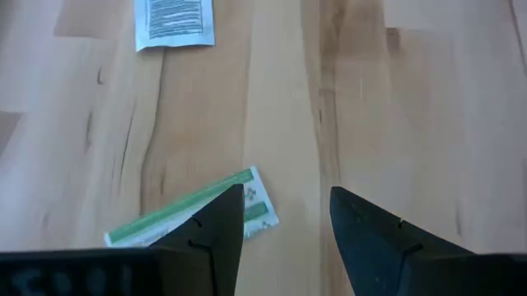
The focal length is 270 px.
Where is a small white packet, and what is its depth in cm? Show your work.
Location: (174, 21)
Edge pixels: (135, 25), (213, 22)
Span in the image = √((213 - 135)² + (25 - 22)²) = 78 px
Actual span ≈ 5.1 cm
Distance = focal length × actual span / span in the image = 270 × 5.1 / 78 = 17.7 cm
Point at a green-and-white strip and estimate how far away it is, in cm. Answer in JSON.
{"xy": [137, 233], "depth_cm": 14.2}
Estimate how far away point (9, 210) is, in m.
0.15
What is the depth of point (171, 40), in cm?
17.1
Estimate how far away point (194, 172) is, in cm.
15.1
